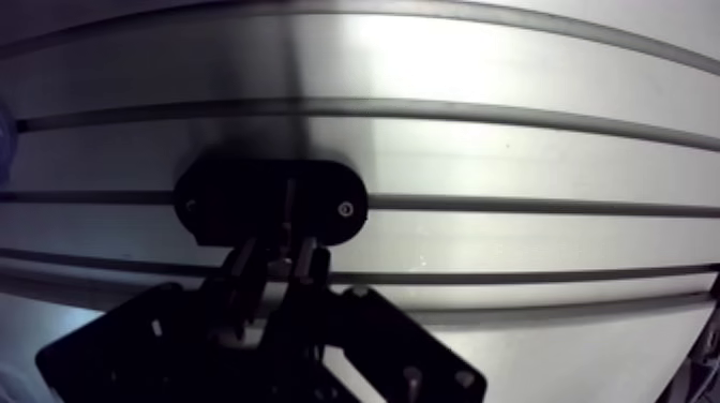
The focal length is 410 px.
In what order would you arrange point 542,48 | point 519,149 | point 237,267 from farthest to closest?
point 519,149, point 542,48, point 237,267

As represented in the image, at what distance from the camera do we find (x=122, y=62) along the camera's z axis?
0.18 metres

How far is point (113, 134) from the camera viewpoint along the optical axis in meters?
0.20

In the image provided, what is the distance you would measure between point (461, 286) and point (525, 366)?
86 mm

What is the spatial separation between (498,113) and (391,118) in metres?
0.06

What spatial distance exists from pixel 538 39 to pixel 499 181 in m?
0.08

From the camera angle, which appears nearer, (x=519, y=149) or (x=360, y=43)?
(x=360, y=43)

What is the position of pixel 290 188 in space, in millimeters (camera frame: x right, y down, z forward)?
(-31, -12, 195)

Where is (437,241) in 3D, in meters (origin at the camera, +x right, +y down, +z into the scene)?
(0.045, 0.016, 0.226)

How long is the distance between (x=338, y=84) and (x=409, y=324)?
11.9 cm

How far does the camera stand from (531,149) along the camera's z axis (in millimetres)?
200

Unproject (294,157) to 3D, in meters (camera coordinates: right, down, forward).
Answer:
(-0.031, -0.028, 0.204)

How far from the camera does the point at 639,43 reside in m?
0.17

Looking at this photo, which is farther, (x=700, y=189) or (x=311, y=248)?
(x=700, y=189)

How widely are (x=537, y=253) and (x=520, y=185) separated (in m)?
0.05

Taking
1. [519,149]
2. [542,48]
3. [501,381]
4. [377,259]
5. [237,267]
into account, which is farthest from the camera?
[501,381]

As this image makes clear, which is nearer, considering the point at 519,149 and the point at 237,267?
the point at 237,267

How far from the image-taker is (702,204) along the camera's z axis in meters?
0.21

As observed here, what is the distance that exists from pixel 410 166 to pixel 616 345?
0.698ft

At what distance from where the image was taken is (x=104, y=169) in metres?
0.21

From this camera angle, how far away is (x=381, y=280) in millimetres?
242

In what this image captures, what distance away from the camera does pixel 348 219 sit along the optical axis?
20.8 centimetres

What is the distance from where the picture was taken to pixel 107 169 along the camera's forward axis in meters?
0.21
